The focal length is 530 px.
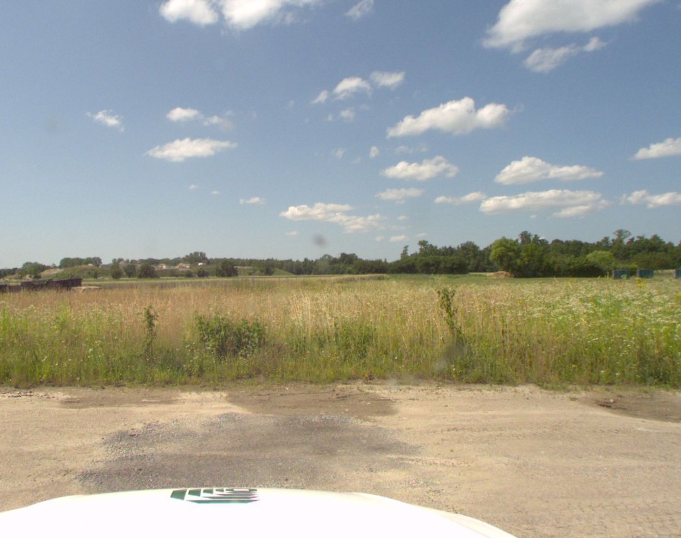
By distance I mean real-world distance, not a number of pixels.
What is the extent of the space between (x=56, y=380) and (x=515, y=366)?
6873mm

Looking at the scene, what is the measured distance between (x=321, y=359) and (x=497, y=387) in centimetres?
246

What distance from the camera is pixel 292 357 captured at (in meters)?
8.69

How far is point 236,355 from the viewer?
886 centimetres

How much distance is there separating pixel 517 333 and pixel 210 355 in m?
5.36

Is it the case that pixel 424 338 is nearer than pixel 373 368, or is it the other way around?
pixel 373 368

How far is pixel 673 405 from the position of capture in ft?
24.9

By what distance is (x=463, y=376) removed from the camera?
27.4ft

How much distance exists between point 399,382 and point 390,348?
3.15 feet

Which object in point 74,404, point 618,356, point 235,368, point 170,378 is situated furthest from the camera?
point 618,356

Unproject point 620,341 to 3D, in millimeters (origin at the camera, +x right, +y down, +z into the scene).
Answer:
(4114, 1135, 9578)

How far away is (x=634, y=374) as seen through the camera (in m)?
8.59

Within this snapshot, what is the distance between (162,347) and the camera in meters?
8.79

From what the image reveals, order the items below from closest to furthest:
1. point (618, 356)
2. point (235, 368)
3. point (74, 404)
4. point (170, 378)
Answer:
point (74, 404), point (170, 378), point (235, 368), point (618, 356)

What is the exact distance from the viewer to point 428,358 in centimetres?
871

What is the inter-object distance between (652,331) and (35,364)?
382 inches

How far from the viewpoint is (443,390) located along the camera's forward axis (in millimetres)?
7673

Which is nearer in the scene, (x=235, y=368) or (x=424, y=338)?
(x=235, y=368)

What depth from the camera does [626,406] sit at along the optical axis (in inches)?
293

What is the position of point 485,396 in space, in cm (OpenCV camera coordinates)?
(172, 162, 742)

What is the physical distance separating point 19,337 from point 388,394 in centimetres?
595

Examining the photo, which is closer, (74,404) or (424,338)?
(74,404)

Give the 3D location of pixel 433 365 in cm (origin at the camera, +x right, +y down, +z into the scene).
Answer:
(126, 144, 848)
